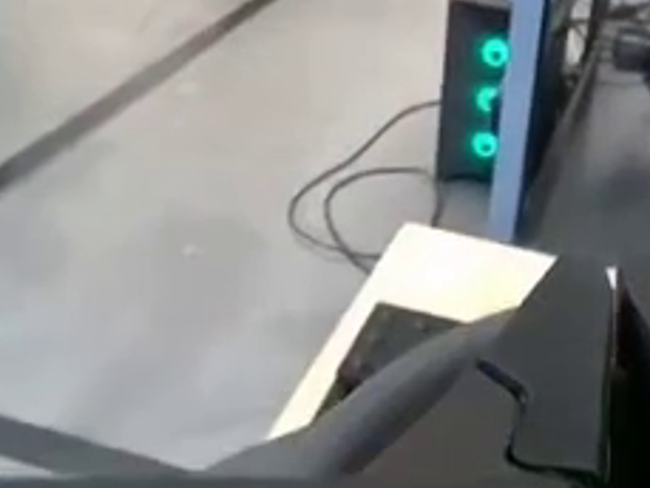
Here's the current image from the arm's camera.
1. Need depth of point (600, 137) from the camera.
It's 218 cm away.
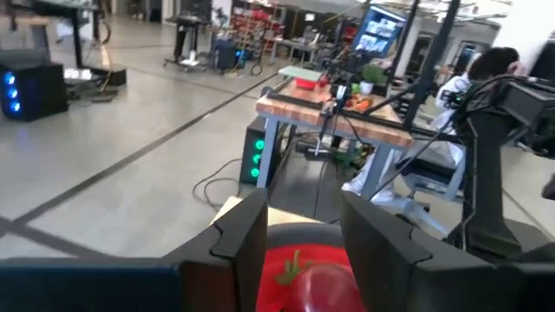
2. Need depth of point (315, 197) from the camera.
It's 203 cm away.
